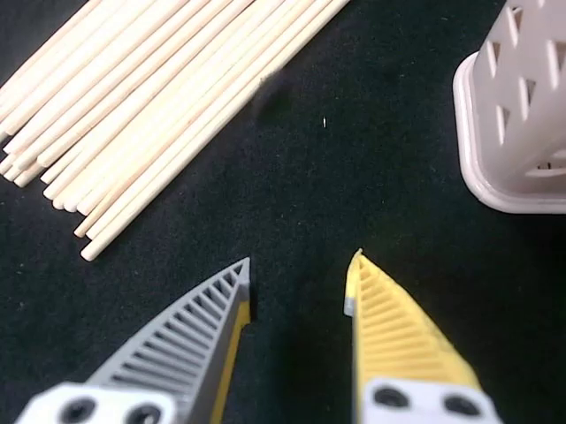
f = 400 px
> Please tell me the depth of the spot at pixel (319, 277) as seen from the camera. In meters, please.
0.153 m.
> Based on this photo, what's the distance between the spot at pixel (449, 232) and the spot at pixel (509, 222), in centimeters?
2.3 cm.
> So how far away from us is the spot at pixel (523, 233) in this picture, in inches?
5.9 in.
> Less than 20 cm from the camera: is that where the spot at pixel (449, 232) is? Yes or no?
Yes.
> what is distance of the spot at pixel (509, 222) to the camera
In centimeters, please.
15.2 cm.
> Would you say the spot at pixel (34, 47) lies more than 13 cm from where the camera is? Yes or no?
Yes.
